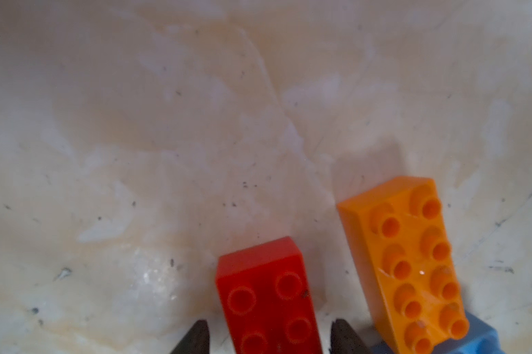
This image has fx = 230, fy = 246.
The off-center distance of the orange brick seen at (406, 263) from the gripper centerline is 2 inches right.
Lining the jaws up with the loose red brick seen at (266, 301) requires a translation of 0 inches left and 1 inch up.
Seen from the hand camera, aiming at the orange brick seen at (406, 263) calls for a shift up.
